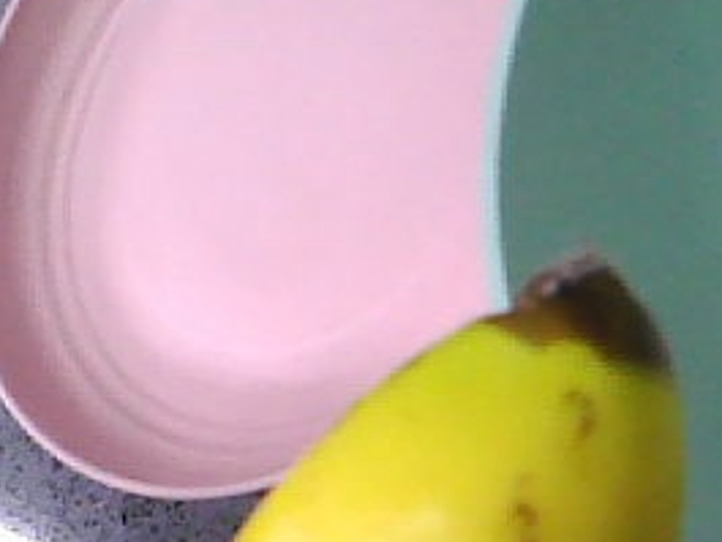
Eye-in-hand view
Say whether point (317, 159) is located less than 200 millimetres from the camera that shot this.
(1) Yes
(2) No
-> 2
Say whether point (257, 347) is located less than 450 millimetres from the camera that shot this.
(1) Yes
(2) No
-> 1
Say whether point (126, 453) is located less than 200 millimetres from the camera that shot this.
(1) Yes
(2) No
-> 2
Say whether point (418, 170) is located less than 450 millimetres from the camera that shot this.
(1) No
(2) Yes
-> 2
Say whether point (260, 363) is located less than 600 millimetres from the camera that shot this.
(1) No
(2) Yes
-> 2
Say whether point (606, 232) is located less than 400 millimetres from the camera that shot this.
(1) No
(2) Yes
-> 2
